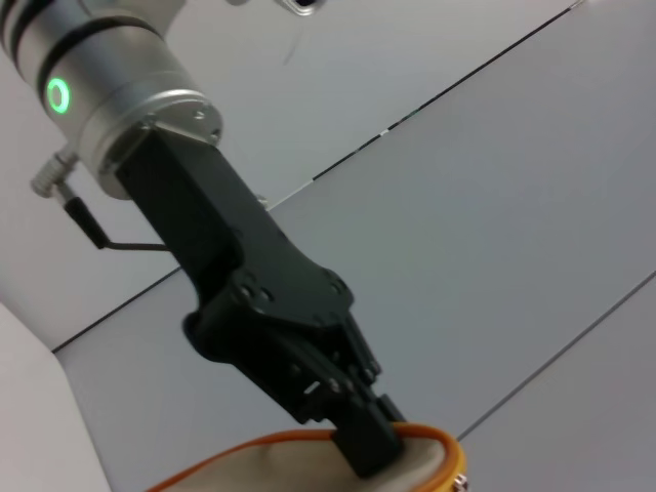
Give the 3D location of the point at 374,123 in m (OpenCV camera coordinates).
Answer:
(0.057, -0.177, 0.886)

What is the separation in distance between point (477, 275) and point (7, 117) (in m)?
0.523

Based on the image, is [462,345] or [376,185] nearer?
[462,345]

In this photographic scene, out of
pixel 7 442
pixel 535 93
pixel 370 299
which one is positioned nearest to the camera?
pixel 7 442

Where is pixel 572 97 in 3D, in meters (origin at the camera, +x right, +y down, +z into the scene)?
(0.335, -0.211, 0.882)

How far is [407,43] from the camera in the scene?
0.845 metres

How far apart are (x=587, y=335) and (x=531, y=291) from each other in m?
0.075

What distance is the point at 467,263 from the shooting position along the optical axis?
0.725 meters

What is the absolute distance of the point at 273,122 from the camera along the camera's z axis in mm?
790

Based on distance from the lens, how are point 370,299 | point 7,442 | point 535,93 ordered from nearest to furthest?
point 7,442
point 370,299
point 535,93

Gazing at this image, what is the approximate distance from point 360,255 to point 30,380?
39.3 centimetres

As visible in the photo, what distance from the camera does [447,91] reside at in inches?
36.94

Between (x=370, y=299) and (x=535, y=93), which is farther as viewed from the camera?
(x=535, y=93)

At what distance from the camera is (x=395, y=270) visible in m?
0.740

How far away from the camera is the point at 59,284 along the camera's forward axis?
2.463ft

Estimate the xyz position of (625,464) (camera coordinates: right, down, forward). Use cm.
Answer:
(25.4, 19.0, 54.7)

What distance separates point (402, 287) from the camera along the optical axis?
722 millimetres

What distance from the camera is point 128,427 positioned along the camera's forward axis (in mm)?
687

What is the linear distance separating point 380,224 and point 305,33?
0.252 meters

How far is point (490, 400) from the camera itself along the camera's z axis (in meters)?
0.611

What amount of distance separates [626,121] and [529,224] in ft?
0.737

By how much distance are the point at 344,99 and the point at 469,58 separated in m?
0.224

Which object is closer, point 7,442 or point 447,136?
point 7,442
